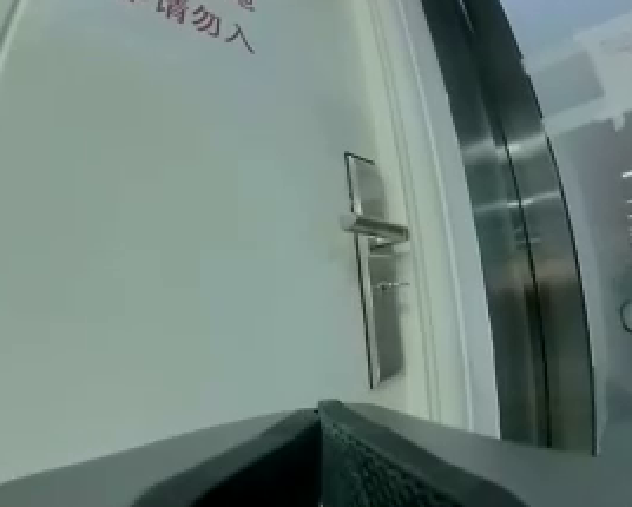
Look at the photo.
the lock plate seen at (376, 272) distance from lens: 49.6 cm
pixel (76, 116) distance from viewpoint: 25.9 cm
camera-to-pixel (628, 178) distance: 64.1 cm
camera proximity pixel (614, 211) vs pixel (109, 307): pixel (109, 307)
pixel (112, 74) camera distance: 28.5 cm
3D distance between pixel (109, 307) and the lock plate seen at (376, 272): 34.4 cm
